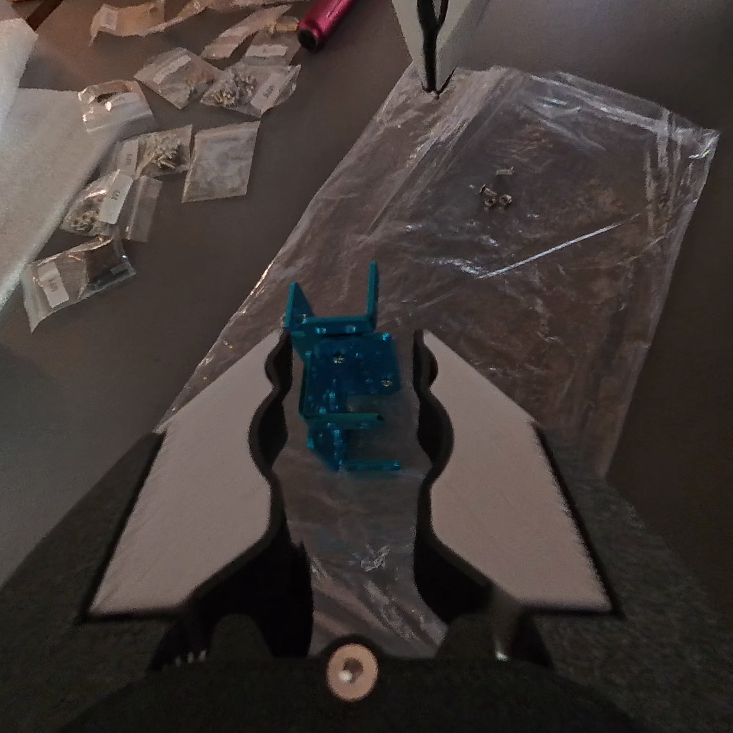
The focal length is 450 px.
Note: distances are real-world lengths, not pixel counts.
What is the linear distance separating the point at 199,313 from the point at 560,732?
21.9cm

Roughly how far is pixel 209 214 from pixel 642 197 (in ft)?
0.730

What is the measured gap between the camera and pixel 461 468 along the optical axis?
0.084 meters

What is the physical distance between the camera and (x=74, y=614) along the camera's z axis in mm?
59

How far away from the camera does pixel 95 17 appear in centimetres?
35.5

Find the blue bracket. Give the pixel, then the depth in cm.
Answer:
(345, 380), 17.5 cm

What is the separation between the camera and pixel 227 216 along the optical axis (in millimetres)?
253

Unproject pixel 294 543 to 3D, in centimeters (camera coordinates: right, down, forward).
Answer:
(-2.8, 6.9, 17.4)

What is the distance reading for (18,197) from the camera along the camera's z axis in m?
0.276

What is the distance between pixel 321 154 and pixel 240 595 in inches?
9.92

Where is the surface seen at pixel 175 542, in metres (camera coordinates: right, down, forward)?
(-0.030, 0.027, 0.069)

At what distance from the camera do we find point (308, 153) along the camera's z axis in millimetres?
266

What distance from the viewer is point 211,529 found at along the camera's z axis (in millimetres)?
71

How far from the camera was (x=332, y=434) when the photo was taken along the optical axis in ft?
0.560

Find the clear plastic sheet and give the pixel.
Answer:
(550, 304)

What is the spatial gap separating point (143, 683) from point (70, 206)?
0.985 feet
